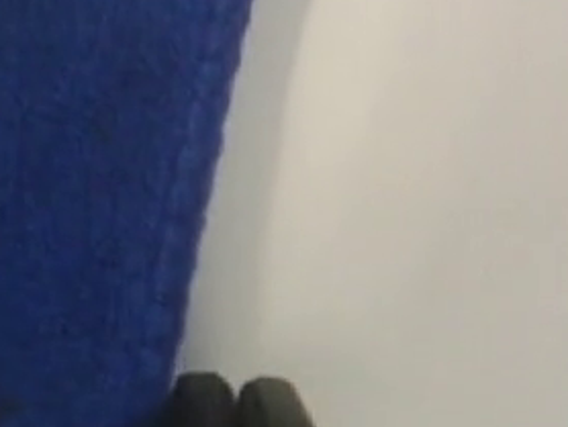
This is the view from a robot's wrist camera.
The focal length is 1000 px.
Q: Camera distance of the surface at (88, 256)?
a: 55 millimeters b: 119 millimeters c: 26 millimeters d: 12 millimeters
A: b
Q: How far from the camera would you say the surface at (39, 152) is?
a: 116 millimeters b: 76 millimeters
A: a
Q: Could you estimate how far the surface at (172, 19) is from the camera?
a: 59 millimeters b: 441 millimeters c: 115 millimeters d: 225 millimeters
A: c
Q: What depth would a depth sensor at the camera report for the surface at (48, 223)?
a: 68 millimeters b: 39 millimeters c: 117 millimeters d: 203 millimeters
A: c
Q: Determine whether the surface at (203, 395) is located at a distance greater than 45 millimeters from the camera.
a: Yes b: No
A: a
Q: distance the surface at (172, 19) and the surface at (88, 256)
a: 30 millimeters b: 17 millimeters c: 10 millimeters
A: a
